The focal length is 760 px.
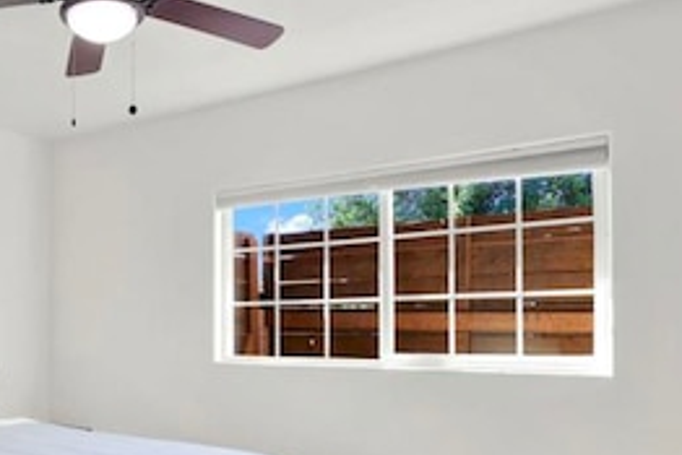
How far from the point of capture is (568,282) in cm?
336

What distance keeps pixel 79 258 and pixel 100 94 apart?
1.15 meters

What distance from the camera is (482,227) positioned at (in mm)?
3554

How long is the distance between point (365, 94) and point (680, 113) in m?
1.26

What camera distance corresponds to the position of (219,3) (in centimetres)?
286

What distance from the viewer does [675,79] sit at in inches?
122

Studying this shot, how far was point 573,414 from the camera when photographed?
309 centimetres

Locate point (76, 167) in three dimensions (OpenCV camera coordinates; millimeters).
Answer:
(-1645, -379, 4589)

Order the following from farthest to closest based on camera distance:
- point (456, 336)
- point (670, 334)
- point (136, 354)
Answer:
point (136, 354) → point (456, 336) → point (670, 334)

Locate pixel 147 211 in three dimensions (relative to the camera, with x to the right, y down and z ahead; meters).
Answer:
(-1.11, -0.09, 4.27)

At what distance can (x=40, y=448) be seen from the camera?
281cm

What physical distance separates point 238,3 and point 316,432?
1951 millimetres

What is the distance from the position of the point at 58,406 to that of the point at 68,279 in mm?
810

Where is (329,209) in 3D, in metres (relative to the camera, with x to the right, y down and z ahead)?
(-0.08, -0.08, 3.94)

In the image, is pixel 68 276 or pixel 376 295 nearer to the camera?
pixel 376 295

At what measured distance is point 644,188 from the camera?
10.2 ft

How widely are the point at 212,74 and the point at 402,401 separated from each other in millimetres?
1733

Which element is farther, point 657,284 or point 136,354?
point 136,354

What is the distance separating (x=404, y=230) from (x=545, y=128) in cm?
76

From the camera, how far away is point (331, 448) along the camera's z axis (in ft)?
11.7

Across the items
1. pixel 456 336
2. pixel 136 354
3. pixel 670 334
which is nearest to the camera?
pixel 670 334

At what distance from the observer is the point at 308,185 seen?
12.6ft
